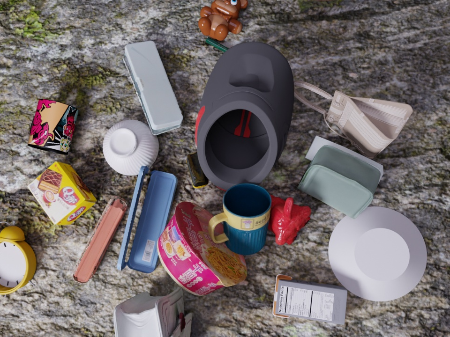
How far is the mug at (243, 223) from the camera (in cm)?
76.2
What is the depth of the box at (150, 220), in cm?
84.9
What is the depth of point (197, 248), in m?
0.743
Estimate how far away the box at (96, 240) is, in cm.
88.1
